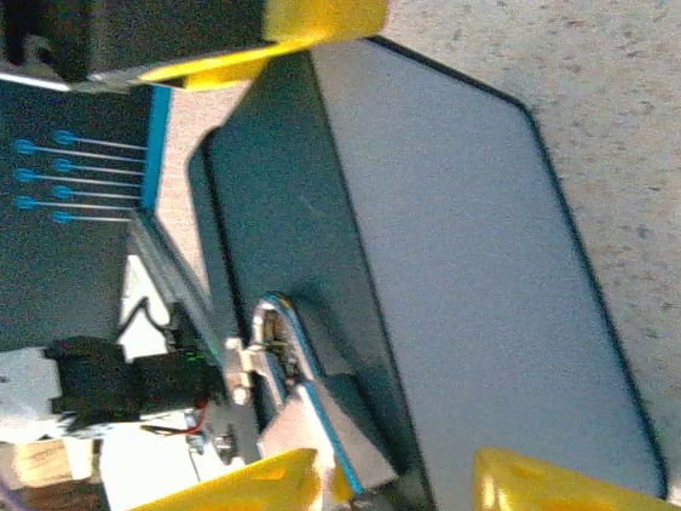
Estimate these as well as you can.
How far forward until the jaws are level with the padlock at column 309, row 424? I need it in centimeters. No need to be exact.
2 centimeters
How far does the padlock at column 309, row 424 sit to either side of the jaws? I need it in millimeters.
Left by 20 millimeters
